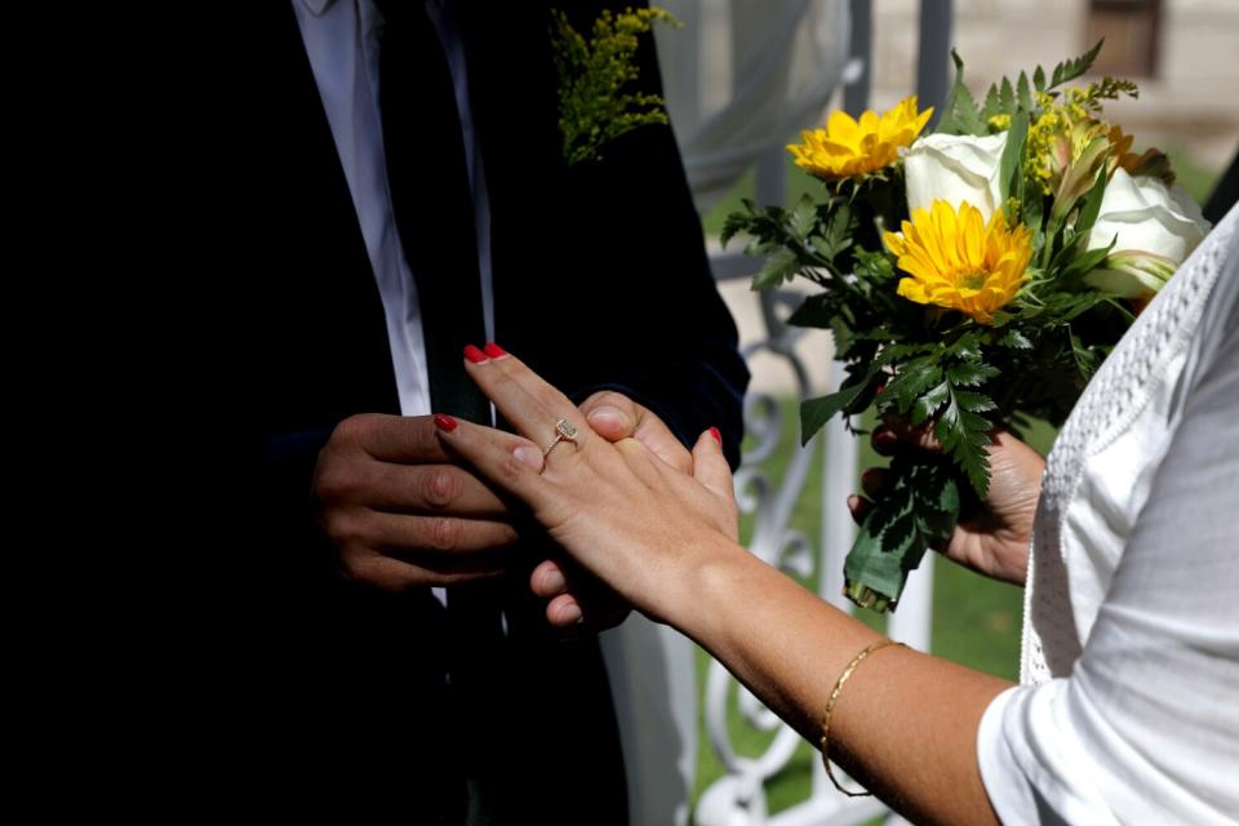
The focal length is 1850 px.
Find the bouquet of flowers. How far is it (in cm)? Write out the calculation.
Pixel: (967, 279)
Edges: (847, 593), (1098, 43)
Size in the image = sqrt((1098 - 847)**2 + (593 - 43)**2) = 605 px
Real size ~ 32.3 cm
Distance = focal length * real size / size in the image = 1850 * 32.3 / 605 = 98.8 cm
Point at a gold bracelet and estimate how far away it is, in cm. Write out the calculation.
Pixel: (833, 709)
Edges: (830, 781), (870, 643)
Size in the image = sqrt((870 - 830)**2 + (781 - 643)**2) = 144 px
Real size ~ 6.6 cm
Distance = focal length * real size / size in the image = 1850 * 6.6 / 144 = 84.8 cm
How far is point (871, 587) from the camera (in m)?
1.05
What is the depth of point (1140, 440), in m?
0.80
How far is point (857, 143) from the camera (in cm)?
102.6
